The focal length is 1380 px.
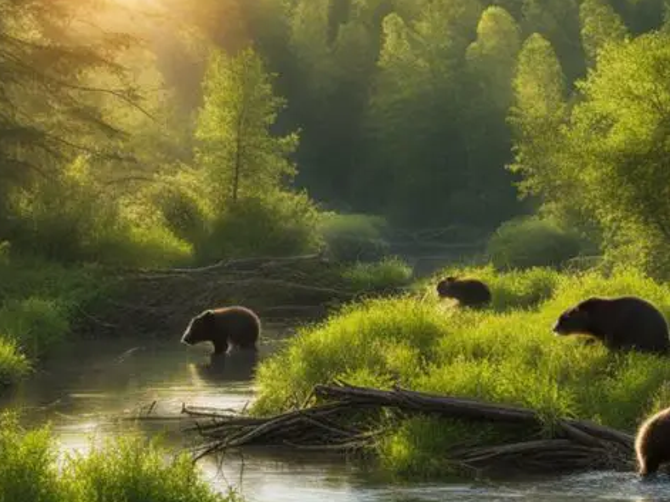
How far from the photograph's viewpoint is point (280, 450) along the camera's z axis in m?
17.5

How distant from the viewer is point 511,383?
1790 centimetres

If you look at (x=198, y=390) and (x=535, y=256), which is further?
(x=535, y=256)

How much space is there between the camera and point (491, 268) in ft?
123

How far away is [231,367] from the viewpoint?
27.4m

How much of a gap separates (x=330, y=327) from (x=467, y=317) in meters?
4.10

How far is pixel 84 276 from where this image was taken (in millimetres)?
35555

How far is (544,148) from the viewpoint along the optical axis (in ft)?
208

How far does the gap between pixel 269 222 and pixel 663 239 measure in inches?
669

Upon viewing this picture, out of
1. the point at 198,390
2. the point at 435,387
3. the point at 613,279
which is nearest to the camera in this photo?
the point at 435,387

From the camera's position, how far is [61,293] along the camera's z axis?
111 feet

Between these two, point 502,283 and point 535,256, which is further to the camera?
point 535,256

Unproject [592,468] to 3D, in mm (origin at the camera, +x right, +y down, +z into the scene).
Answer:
(2925, 2473, 15434)

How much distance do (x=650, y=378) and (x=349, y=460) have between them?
13.8 feet

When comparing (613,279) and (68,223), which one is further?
(68,223)

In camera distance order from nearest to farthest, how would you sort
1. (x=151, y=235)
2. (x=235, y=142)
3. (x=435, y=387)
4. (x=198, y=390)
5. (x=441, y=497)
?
1. (x=441, y=497)
2. (x=435, y=387)
3. (x=198, y=390)
4. (x=151, y=235)
5. (x=235, y=142)

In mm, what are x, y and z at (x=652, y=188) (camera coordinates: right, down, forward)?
(7907, -1566, 34013)

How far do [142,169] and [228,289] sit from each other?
13424 millimetres

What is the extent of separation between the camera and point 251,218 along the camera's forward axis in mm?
48009

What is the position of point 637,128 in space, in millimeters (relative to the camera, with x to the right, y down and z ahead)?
(7561, -3058, 34125)

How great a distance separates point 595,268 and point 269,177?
53.2 ft

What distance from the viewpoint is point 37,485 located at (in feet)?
37.3

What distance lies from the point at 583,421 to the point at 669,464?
1215 mm
